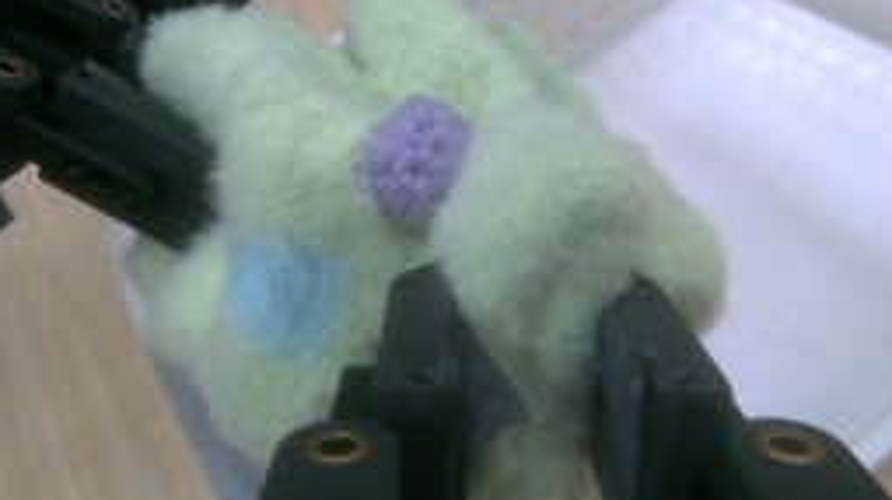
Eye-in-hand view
The depth of the small purple pom-pom near 418,141 is 4 in.
